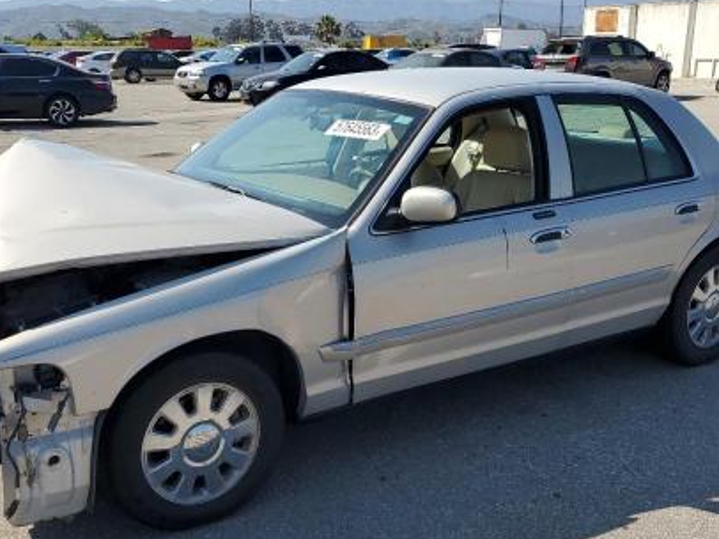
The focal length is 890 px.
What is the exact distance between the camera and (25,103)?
744 inches

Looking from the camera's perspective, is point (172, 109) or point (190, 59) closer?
point (172, 109)

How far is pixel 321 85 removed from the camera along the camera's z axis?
4.89 metres

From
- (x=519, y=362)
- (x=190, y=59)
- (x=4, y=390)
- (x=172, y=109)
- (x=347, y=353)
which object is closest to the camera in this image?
(x=4, y=390)

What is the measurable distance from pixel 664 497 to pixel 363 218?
5.73ft

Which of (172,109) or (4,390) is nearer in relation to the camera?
(4,390)

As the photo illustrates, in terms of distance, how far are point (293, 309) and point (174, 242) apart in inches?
21.3

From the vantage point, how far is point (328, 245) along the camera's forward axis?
3.62m

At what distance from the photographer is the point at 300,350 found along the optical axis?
142 inches

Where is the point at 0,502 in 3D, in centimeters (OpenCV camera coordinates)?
(-151, 98, 364)

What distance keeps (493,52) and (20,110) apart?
39.0 ft

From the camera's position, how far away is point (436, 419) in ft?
14.9

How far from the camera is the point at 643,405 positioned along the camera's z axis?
4.75 m

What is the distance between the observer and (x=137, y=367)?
312 centimetres

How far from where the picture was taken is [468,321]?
13.4ft

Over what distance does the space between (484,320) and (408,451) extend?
0.71m

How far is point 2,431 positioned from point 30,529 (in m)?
0.75

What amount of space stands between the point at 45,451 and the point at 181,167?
211 cm

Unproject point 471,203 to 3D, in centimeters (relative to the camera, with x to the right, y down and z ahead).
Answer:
(52, -31, 422)

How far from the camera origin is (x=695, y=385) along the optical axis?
502 centimetres

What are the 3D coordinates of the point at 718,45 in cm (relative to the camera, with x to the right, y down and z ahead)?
(1509, -941, 3882)

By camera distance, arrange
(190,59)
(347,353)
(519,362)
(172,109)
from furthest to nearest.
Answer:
(190,59), (172,109), (519,362), (347,353)

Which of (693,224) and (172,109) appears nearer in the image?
(693,224)
